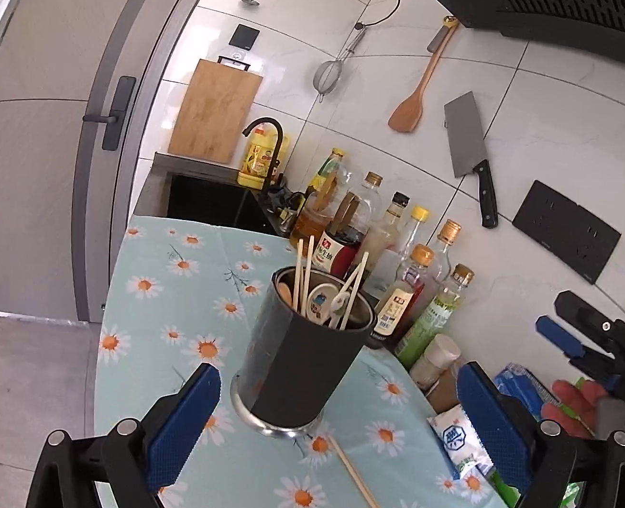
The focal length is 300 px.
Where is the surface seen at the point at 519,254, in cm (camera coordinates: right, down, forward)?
(32.4, -0.7, 38.4)

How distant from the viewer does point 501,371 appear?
14.04 inches

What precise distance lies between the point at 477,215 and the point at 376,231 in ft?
0.68

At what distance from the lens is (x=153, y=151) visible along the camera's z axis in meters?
0.94

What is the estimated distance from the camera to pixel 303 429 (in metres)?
0.30

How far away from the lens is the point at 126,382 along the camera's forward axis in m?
0.26

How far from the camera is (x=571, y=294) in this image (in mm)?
130

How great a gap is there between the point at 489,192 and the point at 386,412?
15.37 inches

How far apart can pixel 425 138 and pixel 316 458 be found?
24.64 inches

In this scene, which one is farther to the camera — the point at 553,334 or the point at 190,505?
the point at 553,334

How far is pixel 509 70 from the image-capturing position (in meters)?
0.41

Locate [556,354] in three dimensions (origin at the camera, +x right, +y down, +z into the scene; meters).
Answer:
(0.353, 0.137, 0.301)

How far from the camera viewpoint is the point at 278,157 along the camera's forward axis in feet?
3.54

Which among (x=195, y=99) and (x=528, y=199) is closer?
(x=528, y=199)

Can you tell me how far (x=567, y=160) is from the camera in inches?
12.48

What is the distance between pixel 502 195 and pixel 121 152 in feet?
3.85

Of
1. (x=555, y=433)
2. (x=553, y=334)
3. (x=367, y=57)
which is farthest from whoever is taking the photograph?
(x=367, y=57)

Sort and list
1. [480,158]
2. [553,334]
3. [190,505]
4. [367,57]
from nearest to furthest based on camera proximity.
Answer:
[190,505], [553,334], [480,158], [367,57]

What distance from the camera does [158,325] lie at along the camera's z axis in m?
0.36

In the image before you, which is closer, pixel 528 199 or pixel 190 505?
pixel 190 505

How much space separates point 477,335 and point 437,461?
223mm

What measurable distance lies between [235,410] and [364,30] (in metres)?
1.19

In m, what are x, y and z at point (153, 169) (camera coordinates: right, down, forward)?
(-0.565, -0.310, 0.912)
